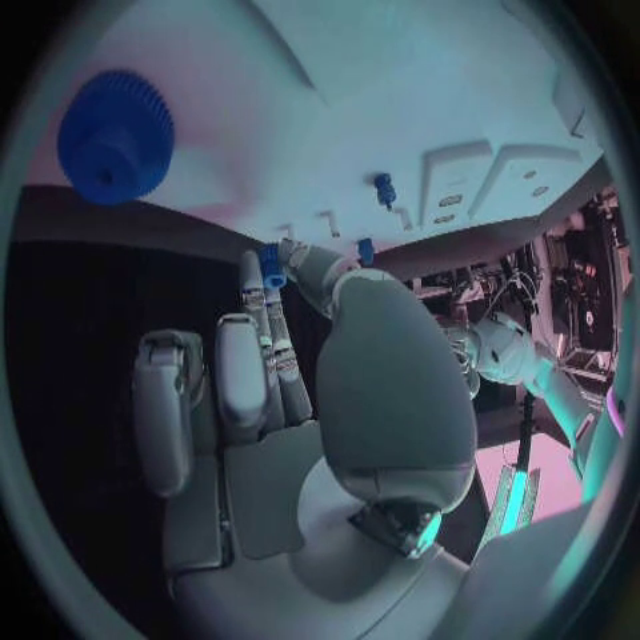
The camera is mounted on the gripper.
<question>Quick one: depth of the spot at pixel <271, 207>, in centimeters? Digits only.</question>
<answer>12.8</answer>
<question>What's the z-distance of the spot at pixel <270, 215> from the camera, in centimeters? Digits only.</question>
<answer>13.8</answer>
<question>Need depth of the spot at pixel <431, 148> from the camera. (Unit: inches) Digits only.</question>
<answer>3.2</answer>
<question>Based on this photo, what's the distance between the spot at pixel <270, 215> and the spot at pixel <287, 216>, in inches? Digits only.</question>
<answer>0.6</answer>
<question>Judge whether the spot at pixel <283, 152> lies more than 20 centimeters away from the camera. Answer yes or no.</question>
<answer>no</answer>
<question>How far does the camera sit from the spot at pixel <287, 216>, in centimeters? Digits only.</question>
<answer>14.5</answer>
